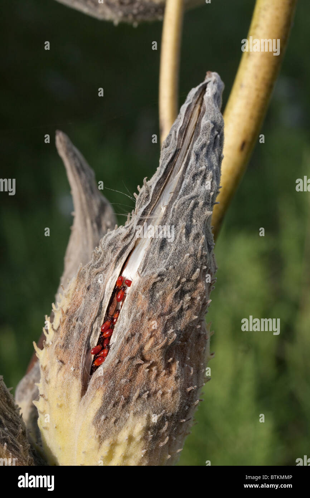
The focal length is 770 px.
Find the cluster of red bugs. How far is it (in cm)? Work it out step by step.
Pixel: (109, 322)
Opposite edges: (92, 368), (123, 277)
Size in pixels = sqrt((123 - 92)^2 + (368 - 277)^2) = 96 px
Real size: about 2.1 cm
Depth = focal length * real size / size in pixels = 770 * 2.1 / 96 = 16.8 cm
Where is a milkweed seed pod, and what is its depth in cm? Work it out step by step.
Pixel: (148, 314)
Opposite edges: (91, 463), (217, 75)
Size in pixels = sqrt((217 - 91)^2 + (463 - 75)^2) = 408 px
Real size: about 8.9 cm
Depth = focal length * real size / size in pixels = 770 * 8.9 / 408 = 16.8 cm
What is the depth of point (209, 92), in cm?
17.2
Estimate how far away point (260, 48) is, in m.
0.197
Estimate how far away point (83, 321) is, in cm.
17.2
